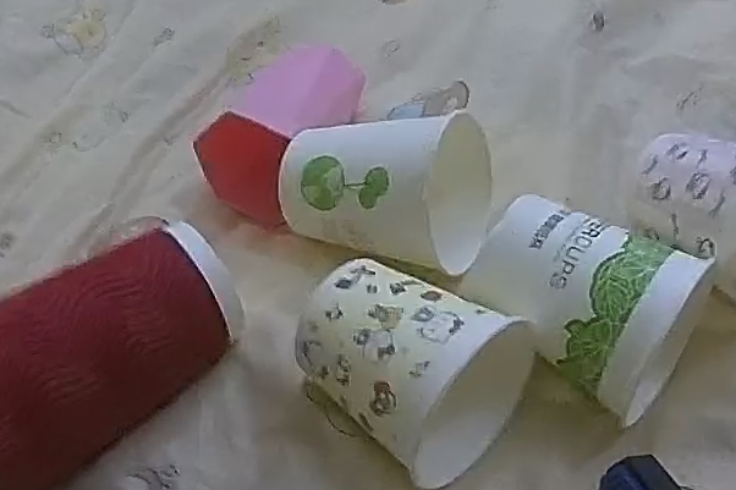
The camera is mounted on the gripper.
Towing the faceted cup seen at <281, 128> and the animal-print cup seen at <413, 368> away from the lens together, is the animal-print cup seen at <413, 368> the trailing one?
Yes.
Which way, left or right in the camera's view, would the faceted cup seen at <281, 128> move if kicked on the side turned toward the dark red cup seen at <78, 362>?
Right.
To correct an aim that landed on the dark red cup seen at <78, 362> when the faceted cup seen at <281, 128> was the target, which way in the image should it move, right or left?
Right.
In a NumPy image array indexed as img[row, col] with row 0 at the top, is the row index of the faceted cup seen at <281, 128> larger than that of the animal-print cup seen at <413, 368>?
No.
